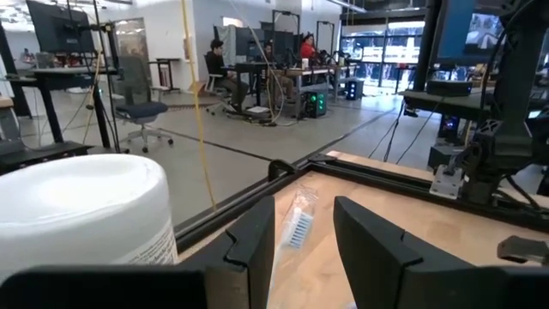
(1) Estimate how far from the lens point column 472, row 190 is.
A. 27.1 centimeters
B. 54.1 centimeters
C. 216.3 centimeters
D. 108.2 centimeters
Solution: B
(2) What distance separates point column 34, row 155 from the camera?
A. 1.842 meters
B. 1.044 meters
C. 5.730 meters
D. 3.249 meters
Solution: A
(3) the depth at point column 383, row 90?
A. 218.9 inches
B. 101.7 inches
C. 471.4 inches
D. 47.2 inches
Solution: A
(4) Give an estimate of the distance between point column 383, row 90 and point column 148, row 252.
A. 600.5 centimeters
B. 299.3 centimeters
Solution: A
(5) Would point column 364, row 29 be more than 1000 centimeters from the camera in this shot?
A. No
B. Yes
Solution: A
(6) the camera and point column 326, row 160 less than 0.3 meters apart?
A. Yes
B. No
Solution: B
